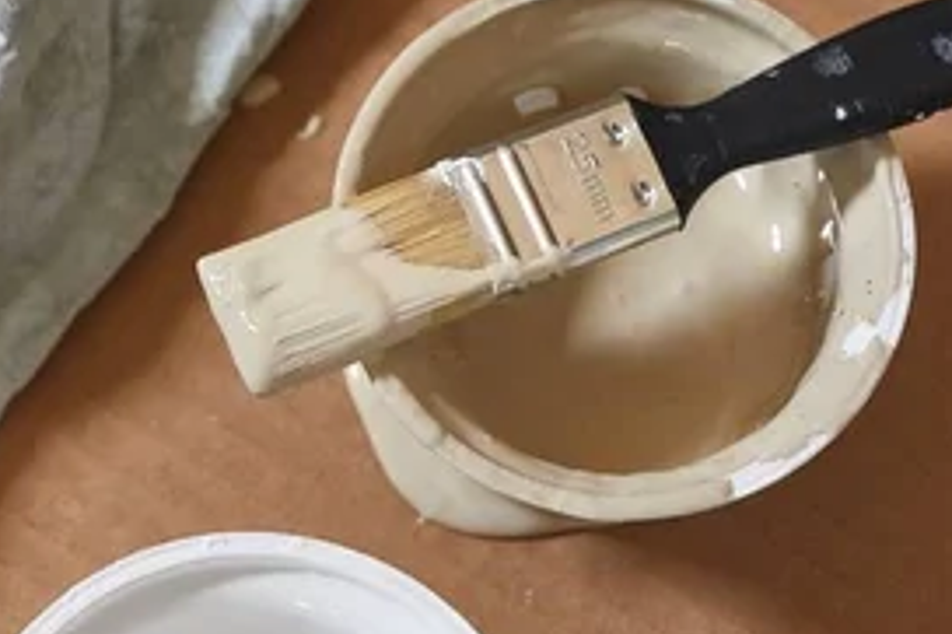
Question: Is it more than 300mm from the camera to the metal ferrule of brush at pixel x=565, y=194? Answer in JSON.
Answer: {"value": true}

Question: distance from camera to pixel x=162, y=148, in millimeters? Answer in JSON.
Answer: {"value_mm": 699}

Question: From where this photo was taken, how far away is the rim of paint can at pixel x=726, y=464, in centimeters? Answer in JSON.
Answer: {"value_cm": 61}

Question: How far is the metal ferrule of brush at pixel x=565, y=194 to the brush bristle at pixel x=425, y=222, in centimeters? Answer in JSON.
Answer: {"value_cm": 3}

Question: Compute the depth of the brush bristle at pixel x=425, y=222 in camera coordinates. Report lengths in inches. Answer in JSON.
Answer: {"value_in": 23}

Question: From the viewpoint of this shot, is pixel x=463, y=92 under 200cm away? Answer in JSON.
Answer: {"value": true}

